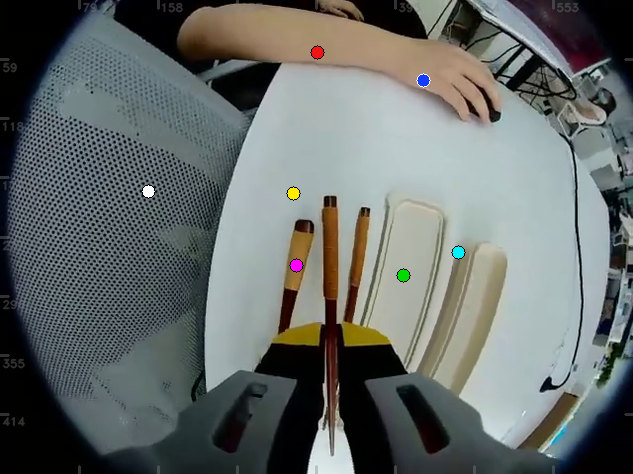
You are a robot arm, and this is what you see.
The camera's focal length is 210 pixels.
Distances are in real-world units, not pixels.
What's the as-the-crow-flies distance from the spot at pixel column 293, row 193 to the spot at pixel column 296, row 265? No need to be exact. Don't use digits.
six centimetres
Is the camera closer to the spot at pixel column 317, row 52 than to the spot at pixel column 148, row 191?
no
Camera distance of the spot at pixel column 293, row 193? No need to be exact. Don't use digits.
seventeen centimetres
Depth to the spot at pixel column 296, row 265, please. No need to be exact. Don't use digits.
sixteen centimetres
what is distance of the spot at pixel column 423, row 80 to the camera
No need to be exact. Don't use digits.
sixteen centimetres
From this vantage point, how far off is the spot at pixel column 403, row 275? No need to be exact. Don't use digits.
sixteen centimetres
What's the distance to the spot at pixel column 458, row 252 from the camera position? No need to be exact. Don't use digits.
sixteen centimetres
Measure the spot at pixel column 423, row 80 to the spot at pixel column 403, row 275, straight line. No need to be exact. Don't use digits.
twenty centimetres
